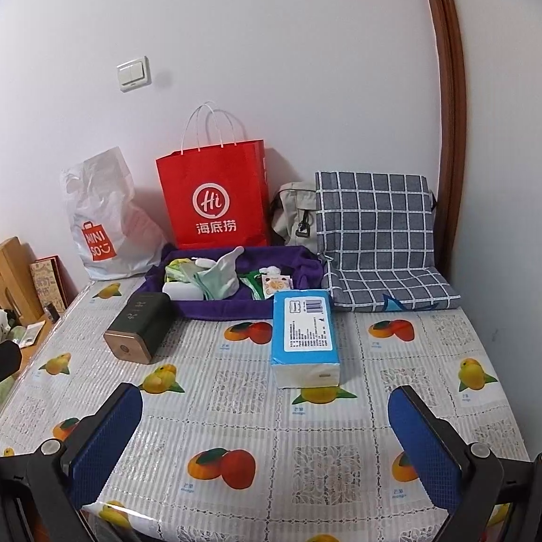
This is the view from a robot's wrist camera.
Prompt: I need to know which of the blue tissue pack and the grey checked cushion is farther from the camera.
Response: The grey checked cushion

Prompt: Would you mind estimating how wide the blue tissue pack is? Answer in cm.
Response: 8.6 cm

